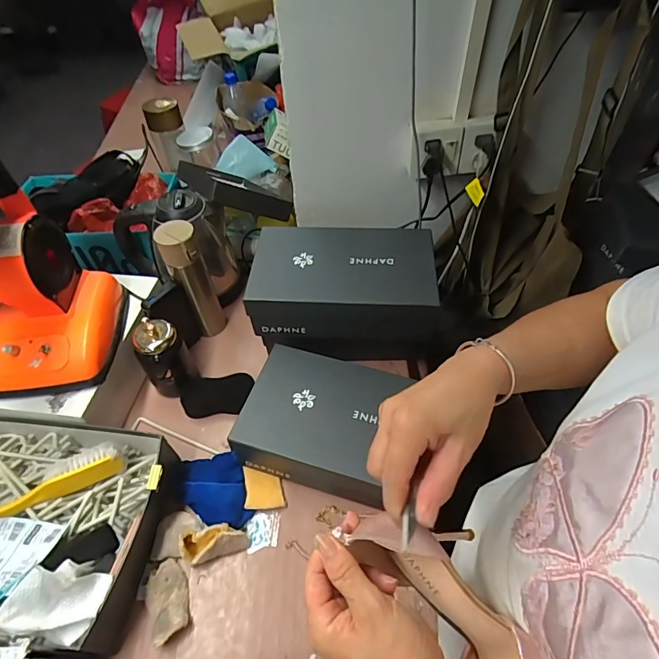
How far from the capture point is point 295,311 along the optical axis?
66.4 centimetres

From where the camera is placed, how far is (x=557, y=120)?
29.66 inches

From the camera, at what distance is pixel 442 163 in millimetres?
745

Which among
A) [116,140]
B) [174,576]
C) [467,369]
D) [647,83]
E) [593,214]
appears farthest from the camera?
[116,140]

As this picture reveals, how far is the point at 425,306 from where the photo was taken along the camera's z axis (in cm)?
63.5

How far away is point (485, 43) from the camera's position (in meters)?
0.692

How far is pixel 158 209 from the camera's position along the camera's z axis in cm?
74.4

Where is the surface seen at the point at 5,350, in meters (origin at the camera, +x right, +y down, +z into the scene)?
(-0.460, 0.029, 0.605)

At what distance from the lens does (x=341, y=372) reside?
0.659m

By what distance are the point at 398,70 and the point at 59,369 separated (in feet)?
2.083

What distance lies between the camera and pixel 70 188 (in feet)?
2.863

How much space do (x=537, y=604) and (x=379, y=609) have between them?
0.334ft

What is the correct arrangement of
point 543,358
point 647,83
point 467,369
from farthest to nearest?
point 647,83 → point 543,358 → point 467,369

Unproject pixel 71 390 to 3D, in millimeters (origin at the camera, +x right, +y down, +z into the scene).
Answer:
(-386, 91, 636)

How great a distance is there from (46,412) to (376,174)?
0.665 meters

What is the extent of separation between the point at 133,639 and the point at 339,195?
0.766 m

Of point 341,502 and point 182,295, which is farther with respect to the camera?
point 182,295

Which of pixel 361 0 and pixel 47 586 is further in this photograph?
pixel 47 586

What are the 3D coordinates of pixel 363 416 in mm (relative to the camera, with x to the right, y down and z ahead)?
(49, 126, 618)

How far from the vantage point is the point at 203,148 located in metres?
0.994

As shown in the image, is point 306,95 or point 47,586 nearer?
point 47,586

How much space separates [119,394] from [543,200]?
84.6 centimetres

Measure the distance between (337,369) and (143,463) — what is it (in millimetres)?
329
